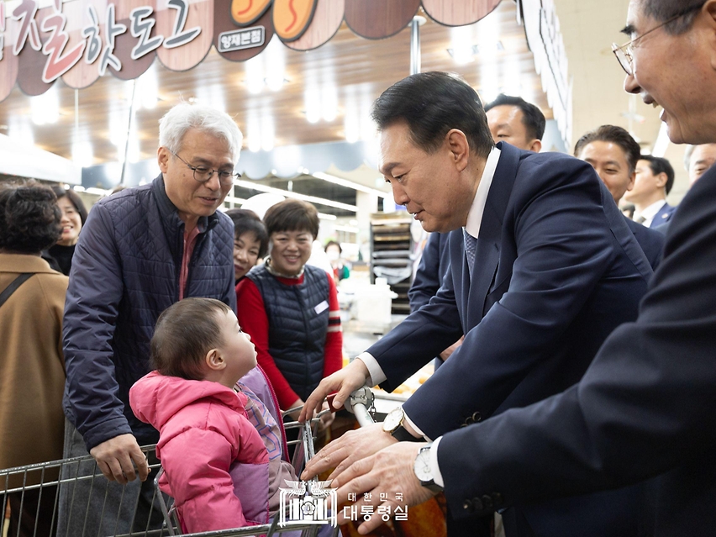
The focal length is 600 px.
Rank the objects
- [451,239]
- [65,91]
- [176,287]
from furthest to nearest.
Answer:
[65,91]
[176,287]
[451,239]

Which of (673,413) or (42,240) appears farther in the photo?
(42,240)

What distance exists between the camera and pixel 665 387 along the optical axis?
29.5 inches

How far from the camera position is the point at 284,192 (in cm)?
2043

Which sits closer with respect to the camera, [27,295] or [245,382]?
[245,382]

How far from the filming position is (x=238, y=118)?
730 cm

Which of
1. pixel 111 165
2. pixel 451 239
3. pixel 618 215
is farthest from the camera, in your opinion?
pixel 111 165

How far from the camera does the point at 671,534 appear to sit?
0.89 metres

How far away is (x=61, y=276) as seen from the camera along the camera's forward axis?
8.14 ft

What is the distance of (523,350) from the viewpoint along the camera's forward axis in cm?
118

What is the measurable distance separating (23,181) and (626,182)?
9.37ft

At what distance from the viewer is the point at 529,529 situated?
4.11 feet

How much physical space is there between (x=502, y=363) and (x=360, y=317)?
325cm

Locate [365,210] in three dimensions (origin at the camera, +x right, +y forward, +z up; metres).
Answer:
(0.22, 19.06, 1.85)

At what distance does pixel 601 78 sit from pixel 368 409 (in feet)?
29.7

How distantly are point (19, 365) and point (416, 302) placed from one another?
64.9 inches

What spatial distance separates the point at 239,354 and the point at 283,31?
70.9 inches

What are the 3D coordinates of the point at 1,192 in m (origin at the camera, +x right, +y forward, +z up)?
(-1.44, 2.36, 0.30)

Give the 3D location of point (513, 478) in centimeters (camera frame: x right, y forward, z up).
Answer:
(22, 84, -29)

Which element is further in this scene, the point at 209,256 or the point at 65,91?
the point at 65,91

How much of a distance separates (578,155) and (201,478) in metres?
2.59

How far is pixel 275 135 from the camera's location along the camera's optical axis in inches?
337

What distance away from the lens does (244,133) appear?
8.31 metres
